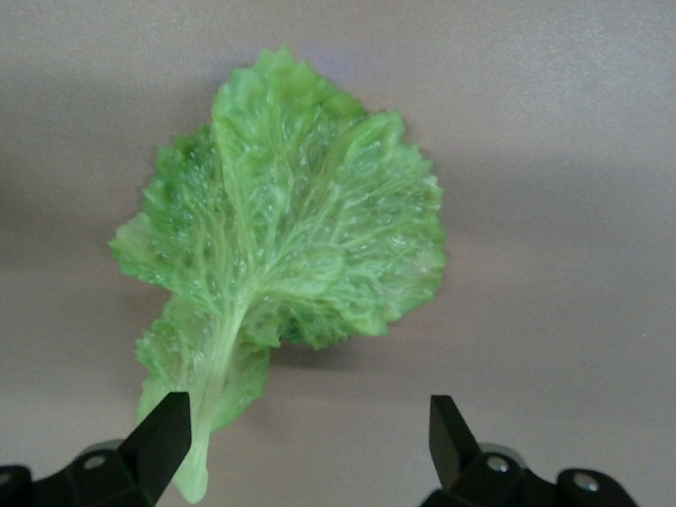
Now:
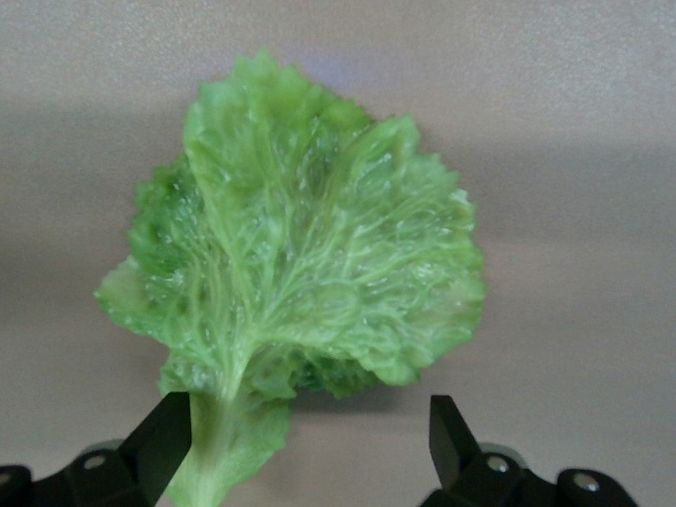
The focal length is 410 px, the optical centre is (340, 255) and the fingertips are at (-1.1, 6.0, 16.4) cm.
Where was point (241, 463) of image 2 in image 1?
[225, 409]
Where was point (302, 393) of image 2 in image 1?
[286, 344]
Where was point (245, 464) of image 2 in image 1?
[228, 410]
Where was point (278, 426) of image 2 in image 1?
[259, 375]
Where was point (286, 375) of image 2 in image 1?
[275, 327]
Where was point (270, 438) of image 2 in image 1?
[252, 387]
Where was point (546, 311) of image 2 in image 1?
[494, 283]
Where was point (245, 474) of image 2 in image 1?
[226, 420]
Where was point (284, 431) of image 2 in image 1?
[263, 380]
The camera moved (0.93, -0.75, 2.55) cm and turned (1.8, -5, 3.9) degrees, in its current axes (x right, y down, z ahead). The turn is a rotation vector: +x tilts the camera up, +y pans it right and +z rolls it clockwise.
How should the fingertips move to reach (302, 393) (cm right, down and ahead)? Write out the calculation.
Match in image 1: (286, 344)
Lens distortion: small
Corrected for the turn = (286, 344) rotated by (-1.8, 5, -3.9) degrees = (328, 359)
Shift in y = 359 - 393 = -34 px
Pixels from centre = 359 - 255 = 104 px
Depth = (focal length * move down - pixels from centre * move ahead) / shift = (410 * (-0.75) - 104 * 2.55) / (-34) = (-307.5 - 265.2) / (-34) = -572.7 / (-34) = 16.8 cm
Right of the camera = (x - centre x) * depth / focal length = (302 - 340) * 16.8 / 410 = -1.6 cm
Down from the camera = (y - centre y) * depth / focal length = (393 - 255) * 16.8 / 410 = 5.7 cm
Offset = (right, down, depth) - fingertips = (-1.6, 5.7, 16.8) - (-1.1, 6.0, 16.4) = (-0.5, -0.3, 0.4) cm
Would closing now pinch that exact spot? maybe
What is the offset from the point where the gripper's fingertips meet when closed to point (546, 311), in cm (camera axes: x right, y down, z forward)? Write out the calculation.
Match in image 1: (494, 283)
Lens distortion: small
Corrected for the turn = (494, 283) rotated by (-1.8, 5, -3.9) degrees = (539, 285)
Shift in y = 285 - 311 = -26 px
Pixels from centre = 285 - 255 = 30 px
Depth = (focal length * move down - pixels from centre * move ahead) / shift = (410 * (-0.75) - 30 * 2.55) / (-26) = (-307.5 - 76.5) / (-26) = -384 / (-26) = 14.8 cm
Right of the camera = (x - centre x) * depth / focal length = (546 - 340) * 14.8 / 410 = 7.4 cm
Down from the camera = (y - centre y) * depth / focal length = (311 - 255) * 14.8 / 410 = 2.0 cm
Offset = (right, down, depth) - fingertips = (7.4, 2.0, 14.8) - (-1.1, 6.0, 16.4) = (8.5, -4.0, -1.6) cm
Would closing now pinch that exact spot? no
